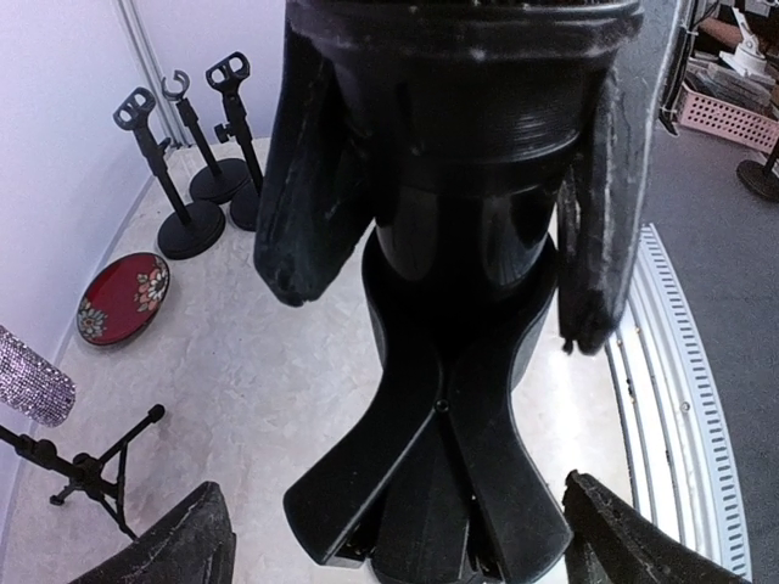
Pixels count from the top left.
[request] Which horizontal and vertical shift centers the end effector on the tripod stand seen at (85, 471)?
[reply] left 28.6 centimetres and down 19.8 centimetres
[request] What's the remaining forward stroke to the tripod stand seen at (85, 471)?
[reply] 14.2 centimetres
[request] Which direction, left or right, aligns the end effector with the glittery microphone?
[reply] left
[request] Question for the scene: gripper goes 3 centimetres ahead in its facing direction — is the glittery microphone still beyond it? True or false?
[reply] true
